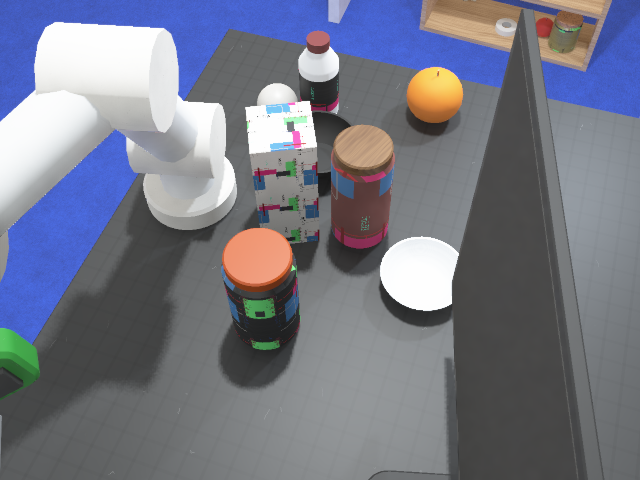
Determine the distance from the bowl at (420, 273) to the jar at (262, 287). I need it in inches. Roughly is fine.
9 in
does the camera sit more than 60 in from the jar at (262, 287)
nope
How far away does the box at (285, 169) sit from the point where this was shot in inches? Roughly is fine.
31 in
